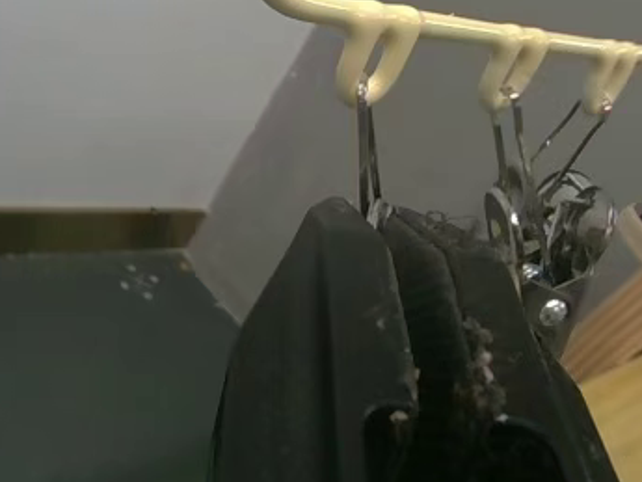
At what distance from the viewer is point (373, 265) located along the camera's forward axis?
7.5 centimetres

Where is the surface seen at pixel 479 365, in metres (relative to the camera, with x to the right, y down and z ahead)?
(0.015, 0.011, 0.069)

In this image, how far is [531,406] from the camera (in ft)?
0.22

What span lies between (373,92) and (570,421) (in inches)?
2.62

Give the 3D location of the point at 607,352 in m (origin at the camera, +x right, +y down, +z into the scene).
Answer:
(0.288, 0.112, 0.751)

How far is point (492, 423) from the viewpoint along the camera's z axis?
65 millimetres

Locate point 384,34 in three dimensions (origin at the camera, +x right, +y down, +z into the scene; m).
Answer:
(0.010, -0.031, 0.111)

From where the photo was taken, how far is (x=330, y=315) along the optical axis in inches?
2.72

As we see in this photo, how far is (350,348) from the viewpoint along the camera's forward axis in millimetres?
66

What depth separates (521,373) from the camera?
0.07 meters

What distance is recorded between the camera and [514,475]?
65 millimetres

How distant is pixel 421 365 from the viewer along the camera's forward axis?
0.07m

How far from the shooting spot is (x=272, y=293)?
7.6 cm
